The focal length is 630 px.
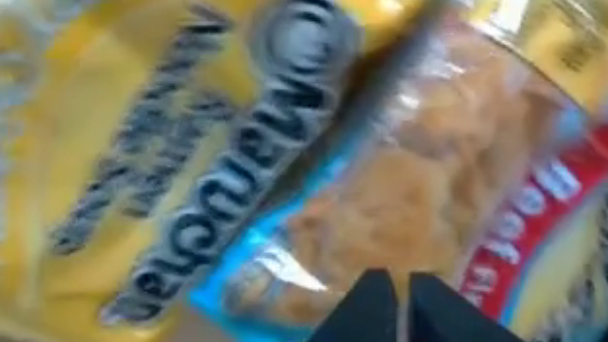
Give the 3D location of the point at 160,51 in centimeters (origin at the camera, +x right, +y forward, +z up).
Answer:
(-3.0, 13.8, 2.5)

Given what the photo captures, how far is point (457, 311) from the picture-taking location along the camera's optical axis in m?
0.086

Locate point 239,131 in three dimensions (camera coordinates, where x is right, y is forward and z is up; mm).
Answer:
(-14, 141, 9)

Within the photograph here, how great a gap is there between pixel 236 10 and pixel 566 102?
0.235 ft

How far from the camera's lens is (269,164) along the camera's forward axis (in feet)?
0.470

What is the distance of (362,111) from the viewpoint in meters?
0.141

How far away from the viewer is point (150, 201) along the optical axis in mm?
152

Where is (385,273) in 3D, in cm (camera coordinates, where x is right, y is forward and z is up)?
(1.4, 10.4, -1.7)

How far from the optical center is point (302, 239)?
14.8 centimetres

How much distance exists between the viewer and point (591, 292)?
0.155 meters

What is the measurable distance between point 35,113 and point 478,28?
101 mm

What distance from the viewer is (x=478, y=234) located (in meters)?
0.143

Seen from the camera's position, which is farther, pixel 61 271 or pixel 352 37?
pixel 61 271

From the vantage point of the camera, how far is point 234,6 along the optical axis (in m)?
0.131

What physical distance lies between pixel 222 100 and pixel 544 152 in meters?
0.072

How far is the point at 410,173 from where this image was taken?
0.139 metres

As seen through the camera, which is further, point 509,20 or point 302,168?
point 302,168

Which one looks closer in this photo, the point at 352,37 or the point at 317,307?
the point at 352,37

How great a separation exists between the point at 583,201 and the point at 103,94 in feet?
0.369

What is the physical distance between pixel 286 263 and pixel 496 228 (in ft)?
0.163

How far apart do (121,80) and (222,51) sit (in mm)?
25
